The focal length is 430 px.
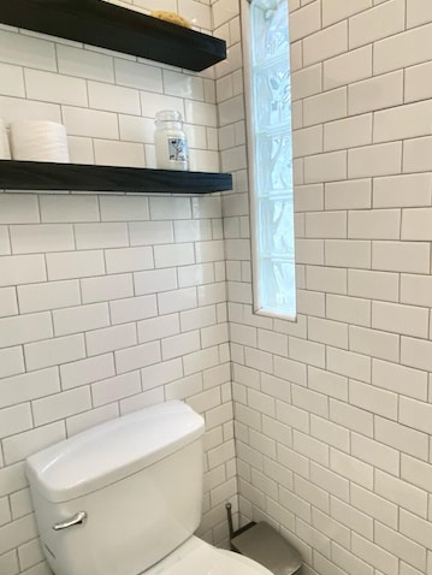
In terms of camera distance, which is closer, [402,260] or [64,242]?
[402,260]

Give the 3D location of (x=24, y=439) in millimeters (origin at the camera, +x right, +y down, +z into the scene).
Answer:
(-532, 431, 1321)

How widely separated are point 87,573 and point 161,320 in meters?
0.75

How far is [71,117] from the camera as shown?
1.33 m

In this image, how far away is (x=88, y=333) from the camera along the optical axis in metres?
1.40

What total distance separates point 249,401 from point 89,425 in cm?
58

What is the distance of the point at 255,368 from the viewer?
1.63 m

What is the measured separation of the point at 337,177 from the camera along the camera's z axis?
1205mm

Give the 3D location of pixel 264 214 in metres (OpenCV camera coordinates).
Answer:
(0.18, -0.26, 1.54)

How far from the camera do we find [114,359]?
1.46m

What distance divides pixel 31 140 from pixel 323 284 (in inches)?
34.7

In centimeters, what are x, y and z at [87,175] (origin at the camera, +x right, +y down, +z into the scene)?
(-33, -30, 121)

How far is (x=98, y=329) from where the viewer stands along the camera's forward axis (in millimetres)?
1421

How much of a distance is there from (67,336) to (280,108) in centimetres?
99

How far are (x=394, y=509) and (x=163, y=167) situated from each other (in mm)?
1232

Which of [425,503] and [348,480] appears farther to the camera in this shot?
[348,480]

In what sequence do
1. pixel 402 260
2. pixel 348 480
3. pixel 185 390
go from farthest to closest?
pixel 185 390 → pixel 348 480 → pixel 402 260

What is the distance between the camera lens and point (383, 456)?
3.92ft

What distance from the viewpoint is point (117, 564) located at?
4.22ft

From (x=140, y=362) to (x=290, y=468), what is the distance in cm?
65

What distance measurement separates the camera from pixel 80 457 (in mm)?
1272

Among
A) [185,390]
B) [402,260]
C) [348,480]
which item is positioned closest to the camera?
[402,260]

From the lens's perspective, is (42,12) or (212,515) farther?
(212,515)
